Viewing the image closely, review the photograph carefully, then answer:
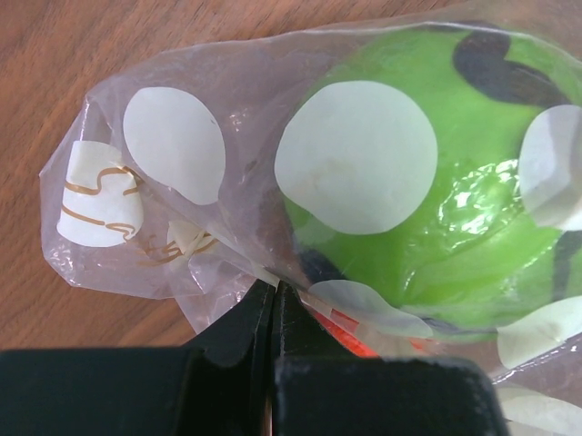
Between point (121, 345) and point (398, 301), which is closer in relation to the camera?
point (398, 301)

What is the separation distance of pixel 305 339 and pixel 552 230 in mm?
60

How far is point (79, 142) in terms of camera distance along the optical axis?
127 mm

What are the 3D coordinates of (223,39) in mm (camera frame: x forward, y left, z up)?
(120, 25, 62)

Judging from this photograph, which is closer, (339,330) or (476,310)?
(476,310)

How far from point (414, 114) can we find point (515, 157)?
0.02 metres

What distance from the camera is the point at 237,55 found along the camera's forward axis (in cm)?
11.9

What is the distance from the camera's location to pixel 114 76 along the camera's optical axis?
5.00 inches

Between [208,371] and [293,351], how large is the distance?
3.6cm

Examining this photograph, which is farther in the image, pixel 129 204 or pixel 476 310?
pixel 129 204

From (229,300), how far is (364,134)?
0.11 metres

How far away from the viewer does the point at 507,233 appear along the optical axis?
78mm

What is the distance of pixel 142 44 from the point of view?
12.2 centimetres

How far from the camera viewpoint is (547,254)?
3.13 inches

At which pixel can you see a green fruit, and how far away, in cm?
(464, 136), 7.5 cm

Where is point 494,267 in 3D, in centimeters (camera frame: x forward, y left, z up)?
(8.0, -4.5, -1.1)

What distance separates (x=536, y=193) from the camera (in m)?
0.08

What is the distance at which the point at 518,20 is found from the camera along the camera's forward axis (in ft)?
0.38
